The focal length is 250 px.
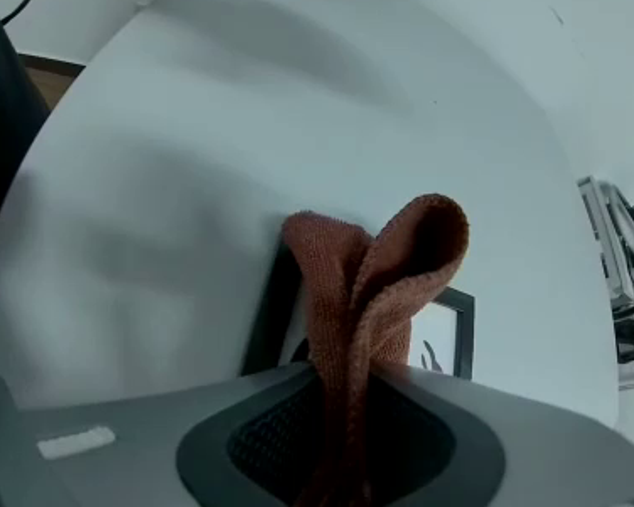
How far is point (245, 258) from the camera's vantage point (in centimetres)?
13.0

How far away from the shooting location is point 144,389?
9.8 centimetres

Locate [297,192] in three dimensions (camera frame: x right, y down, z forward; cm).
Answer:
(-1.2, -3.6, 15.1)

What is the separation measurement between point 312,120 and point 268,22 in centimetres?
12.8

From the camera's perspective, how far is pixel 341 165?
170mm

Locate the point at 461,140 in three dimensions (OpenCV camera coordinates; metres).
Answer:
(0.166, -0.133, 0.251)

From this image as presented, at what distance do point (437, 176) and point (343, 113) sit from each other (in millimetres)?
103

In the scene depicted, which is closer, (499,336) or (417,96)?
(499,336)

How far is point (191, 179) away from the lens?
5.09 inches

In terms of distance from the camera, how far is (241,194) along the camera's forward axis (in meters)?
0.138

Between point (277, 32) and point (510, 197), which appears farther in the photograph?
point (510, 197)

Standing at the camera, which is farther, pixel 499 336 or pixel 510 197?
pixel 510 197

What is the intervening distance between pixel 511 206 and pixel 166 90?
0.366 meters

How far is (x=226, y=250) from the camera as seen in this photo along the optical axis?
128 millimetres

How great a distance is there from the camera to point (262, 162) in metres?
0.147

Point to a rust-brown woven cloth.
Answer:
(368,288)

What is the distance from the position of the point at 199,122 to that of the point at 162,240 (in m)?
0.075

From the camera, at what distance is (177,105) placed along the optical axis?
0.136 m
